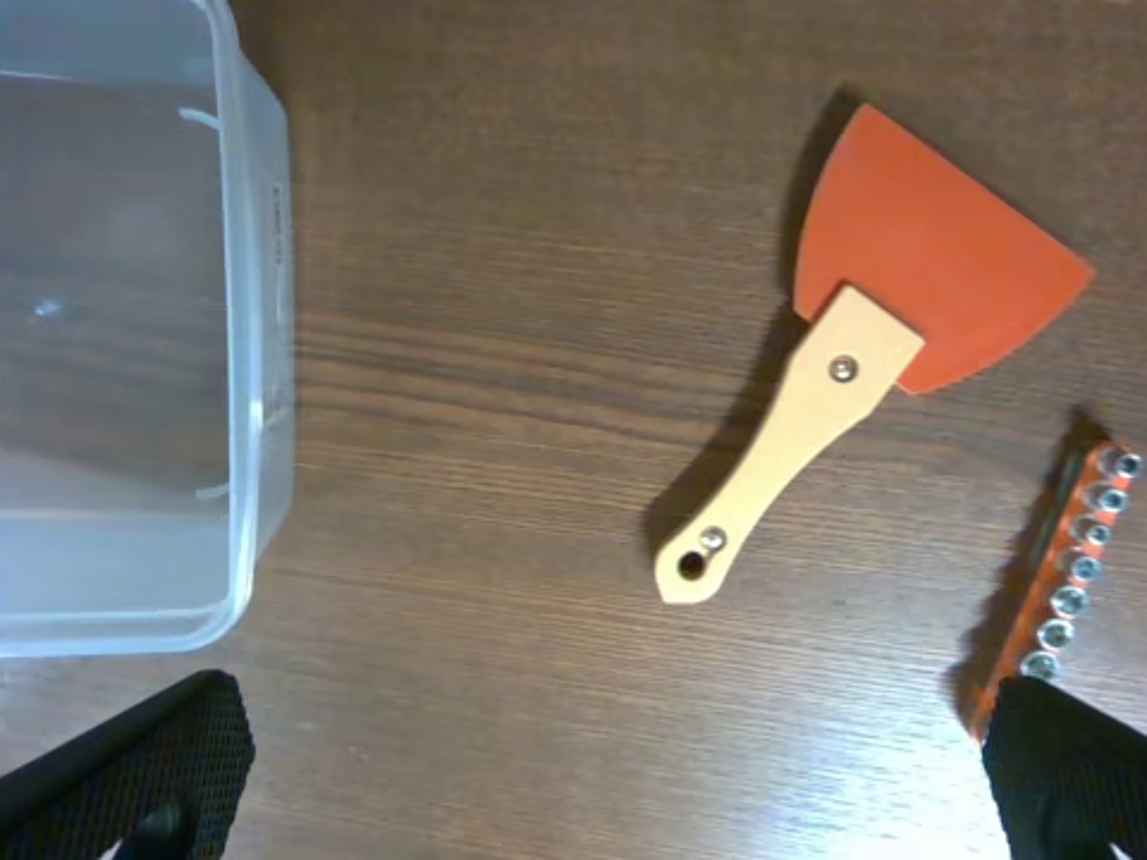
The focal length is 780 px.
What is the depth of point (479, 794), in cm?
31.6
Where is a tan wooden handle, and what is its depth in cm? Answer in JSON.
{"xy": [859, 347], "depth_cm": 27.1}
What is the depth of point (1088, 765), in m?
0.075
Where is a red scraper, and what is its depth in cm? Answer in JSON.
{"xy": [937, 278], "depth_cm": 26.9}
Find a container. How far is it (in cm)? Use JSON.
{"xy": [72, 223], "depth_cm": 30.8}
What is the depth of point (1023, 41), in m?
0.273
